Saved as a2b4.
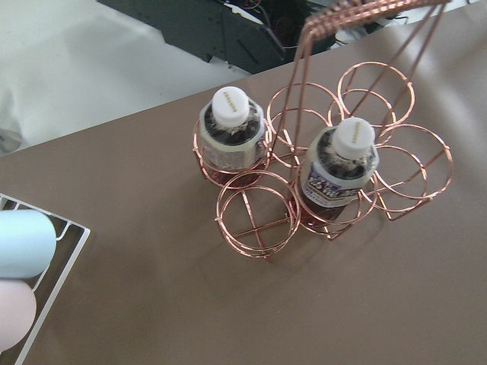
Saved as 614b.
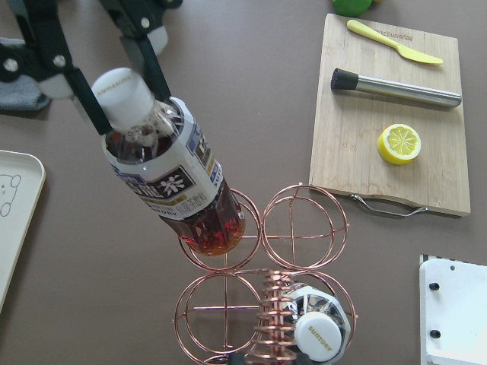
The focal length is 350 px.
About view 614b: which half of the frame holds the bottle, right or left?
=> left
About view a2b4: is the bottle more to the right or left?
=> right
